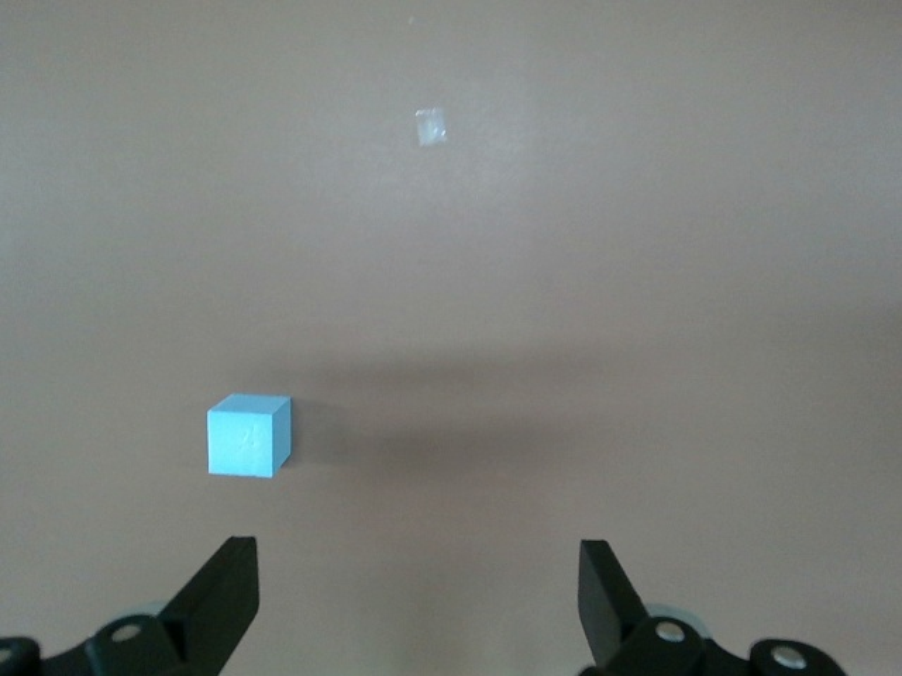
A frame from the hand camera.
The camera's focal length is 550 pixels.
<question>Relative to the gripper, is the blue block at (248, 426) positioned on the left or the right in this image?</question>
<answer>Left</answer>
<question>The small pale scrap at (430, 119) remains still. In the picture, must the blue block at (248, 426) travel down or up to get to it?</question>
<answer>Up</answer>
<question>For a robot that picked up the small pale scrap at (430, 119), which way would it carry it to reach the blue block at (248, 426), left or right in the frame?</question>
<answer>Left</answer>
